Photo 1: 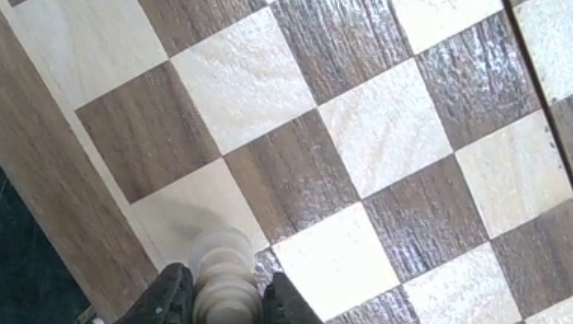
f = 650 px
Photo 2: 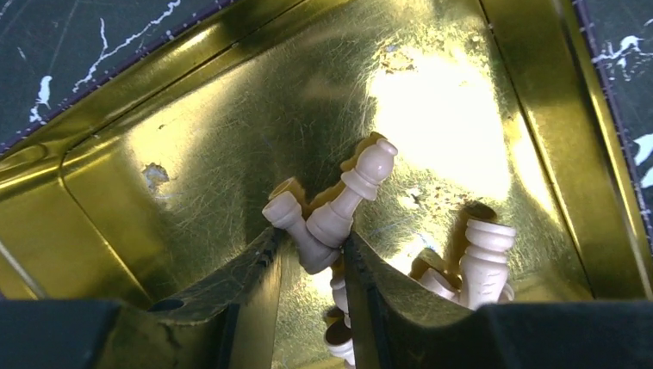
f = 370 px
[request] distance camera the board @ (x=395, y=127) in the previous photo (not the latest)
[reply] From the look of it, the board @ (x=395, y=127) in the previous photo (not the latest) is 7.4 inches from the camera.
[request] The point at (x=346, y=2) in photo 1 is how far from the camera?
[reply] The point at (x=346, y=2) in photo 1 is at a depth of 7.1 inches.
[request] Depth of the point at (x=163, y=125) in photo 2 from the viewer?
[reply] Relative to the camera, the point at (x=163, y=125) in photo 2 sits at a depth of 5.5 inches.
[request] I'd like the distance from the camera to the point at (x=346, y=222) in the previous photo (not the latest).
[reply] The z-distance from the camera to the point at (x=346, y=222) in the previous photo (not the latest) is 7.6 inches.
